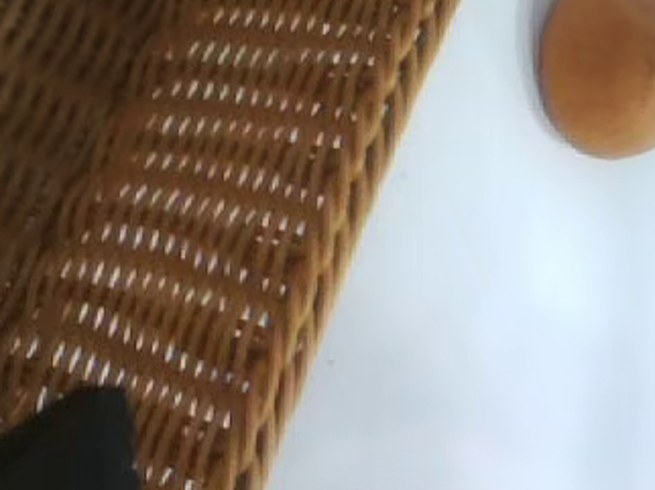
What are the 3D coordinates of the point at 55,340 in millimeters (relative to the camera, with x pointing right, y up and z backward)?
(-67, -24, -275)

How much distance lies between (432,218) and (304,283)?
0.176 meters

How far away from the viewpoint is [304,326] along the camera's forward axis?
0.794 feet

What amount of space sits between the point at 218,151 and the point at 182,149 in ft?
0.039

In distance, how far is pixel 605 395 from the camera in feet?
1.667

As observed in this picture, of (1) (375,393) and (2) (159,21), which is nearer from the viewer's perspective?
(2) (159,21)

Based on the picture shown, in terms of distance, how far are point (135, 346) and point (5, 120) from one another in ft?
0.219

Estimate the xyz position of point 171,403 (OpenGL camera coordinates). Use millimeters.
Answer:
(-35, -37, -250)

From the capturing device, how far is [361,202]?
0.246 m

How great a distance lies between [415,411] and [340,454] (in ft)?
0.134

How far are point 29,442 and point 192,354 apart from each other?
0.146 meters

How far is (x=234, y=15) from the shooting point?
0.290 metres

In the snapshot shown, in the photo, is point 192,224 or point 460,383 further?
point 460,383

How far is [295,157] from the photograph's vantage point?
0.257 meters

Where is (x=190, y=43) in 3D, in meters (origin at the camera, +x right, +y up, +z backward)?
(-0.037, 0.055, -0.294)

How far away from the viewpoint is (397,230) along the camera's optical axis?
40.0 cm

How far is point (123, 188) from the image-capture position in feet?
0.937

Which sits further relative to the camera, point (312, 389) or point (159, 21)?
point (312, 389)

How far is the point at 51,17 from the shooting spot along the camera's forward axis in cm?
28.0

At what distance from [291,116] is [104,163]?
0.058m

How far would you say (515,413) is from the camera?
46.3cm

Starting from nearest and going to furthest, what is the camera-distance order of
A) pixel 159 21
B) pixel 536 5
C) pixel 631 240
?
pixel 159 21 < pixel 536 5 < pixel 631 240

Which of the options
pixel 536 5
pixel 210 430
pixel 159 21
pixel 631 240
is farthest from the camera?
pixel 631 240
